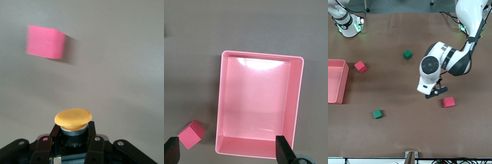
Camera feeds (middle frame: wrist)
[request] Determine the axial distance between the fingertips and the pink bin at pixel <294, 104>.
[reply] 33.7 centimetres forward.
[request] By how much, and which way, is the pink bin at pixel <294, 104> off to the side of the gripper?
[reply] Something like 18.9 centimetres right.
